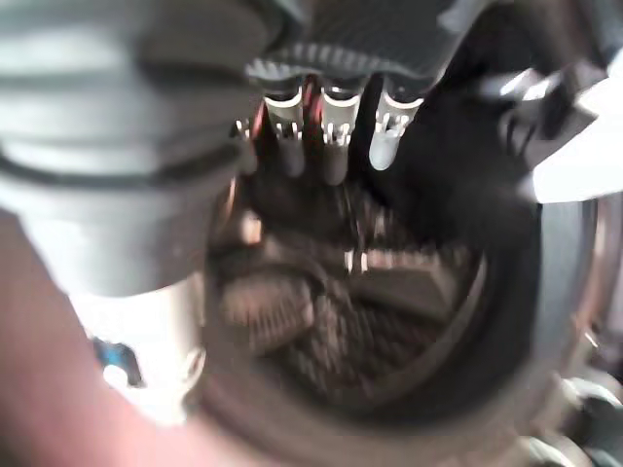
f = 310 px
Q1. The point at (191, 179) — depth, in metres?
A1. 0.06 m

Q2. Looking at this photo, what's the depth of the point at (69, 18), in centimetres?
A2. 4 cm

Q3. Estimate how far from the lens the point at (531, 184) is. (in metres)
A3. 0.26 m

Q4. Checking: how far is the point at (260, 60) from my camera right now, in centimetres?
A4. 6 cm

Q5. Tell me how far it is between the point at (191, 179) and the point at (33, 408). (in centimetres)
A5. 16 cm

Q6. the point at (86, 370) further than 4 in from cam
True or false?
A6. true

